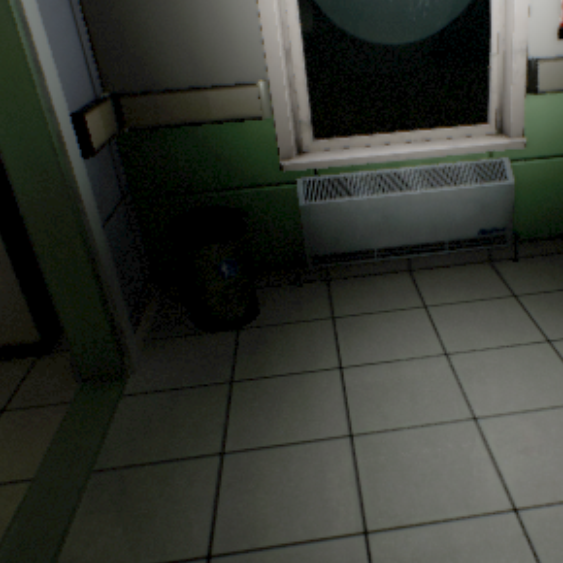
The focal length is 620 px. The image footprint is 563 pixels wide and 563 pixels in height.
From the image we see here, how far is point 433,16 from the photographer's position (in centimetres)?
327

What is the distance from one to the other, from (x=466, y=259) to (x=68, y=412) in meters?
2.31

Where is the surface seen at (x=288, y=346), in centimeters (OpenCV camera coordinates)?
(6, 33, 310)

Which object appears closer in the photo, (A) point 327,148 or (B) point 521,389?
(B) point 521,389

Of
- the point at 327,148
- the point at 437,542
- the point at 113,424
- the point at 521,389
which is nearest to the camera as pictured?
the point at 437,542

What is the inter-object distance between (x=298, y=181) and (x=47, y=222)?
1.32 m

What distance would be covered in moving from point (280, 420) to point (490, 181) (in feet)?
5.98

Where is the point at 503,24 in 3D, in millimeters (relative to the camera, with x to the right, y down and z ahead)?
(1200, -1356, 3246)

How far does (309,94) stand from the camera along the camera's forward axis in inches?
136

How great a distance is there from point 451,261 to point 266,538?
222 centimetres

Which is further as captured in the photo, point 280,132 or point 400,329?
point 280,132

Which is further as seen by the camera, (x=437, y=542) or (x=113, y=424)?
(x=113, y=424)

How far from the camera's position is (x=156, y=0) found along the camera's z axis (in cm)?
319

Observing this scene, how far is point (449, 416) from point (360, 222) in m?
1.40

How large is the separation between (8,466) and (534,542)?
6.53 ft

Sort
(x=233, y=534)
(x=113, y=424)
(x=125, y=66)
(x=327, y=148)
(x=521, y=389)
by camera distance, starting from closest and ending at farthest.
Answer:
(x=233, y=534), (x=521, y=389), (x=113, y=424), (x=125, y=66), (x=327, y=148)

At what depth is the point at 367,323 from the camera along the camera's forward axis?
320 centimetres

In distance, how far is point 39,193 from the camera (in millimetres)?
2670

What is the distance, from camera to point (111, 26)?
10.6ft

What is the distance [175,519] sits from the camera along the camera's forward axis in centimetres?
215

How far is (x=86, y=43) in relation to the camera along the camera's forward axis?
323 centimetres

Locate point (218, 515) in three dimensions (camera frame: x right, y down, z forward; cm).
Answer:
(-20, 81, 213)

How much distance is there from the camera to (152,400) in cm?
285
